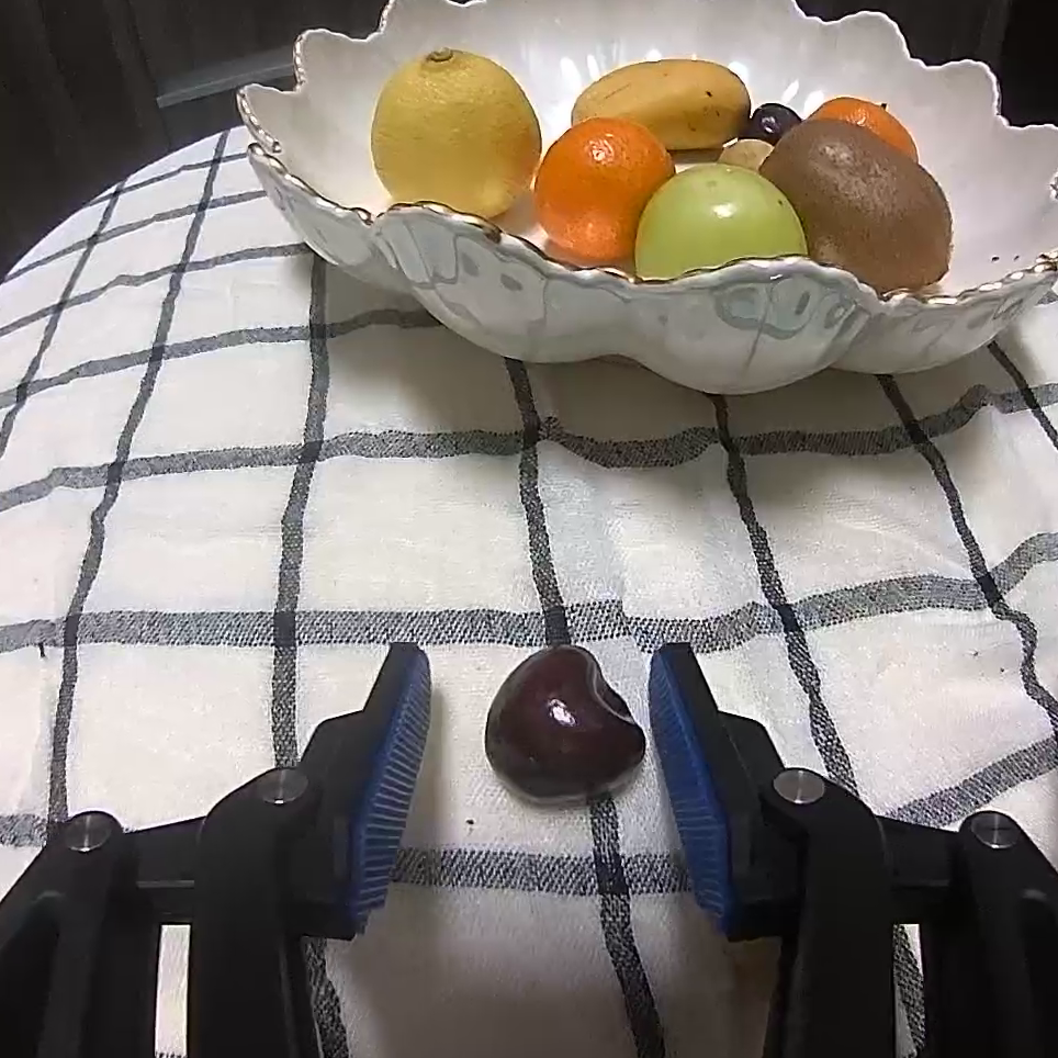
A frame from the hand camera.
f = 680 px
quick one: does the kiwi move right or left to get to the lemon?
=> left
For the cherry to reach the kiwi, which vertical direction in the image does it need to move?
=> up
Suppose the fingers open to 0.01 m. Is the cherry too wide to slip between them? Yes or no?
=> yes
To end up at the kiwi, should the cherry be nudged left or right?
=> right
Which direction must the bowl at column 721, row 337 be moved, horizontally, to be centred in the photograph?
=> left
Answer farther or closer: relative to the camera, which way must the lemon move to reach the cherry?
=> closer
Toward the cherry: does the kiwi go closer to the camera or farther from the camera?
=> closer
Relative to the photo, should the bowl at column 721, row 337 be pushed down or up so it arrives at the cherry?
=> down
